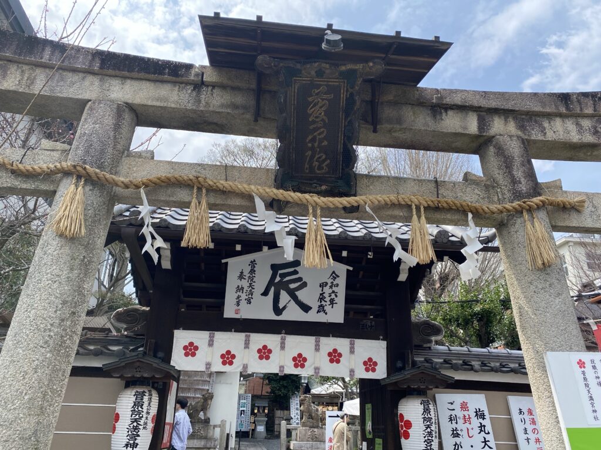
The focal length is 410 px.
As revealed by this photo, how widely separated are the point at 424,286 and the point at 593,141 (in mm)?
11062

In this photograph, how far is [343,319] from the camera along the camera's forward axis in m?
6.18

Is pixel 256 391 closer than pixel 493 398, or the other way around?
pixel 493 398

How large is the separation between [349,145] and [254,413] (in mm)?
27951

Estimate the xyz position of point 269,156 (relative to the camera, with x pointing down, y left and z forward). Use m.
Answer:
(-2.74, 1.22, 16.14)

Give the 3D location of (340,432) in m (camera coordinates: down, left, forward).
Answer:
(4.39, -0.84, 8.61)

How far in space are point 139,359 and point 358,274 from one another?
342cm

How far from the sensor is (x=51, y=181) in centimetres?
338

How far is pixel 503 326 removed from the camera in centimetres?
1148

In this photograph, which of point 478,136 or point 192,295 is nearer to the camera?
point 478,136

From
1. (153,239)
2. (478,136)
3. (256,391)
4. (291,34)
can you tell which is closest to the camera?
(291,34)

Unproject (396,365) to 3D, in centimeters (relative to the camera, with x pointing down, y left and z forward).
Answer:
(209, -142, 603)

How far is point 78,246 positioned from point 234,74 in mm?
2107

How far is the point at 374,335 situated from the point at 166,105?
445 centimetres

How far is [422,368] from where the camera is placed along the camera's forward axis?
5457mm

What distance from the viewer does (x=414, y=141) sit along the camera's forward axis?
4.25m

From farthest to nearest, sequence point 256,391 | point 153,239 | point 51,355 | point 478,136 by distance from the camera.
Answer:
point 256,391 → point 153,239 → point 478,136 → point 51,355

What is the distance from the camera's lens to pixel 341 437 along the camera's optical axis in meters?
8.55

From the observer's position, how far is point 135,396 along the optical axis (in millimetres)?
5227

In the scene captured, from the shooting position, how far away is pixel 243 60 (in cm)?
381

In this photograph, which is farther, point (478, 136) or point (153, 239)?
point (153, 239)

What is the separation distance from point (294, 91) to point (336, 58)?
1.70ft

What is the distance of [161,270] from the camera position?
20.2 ft
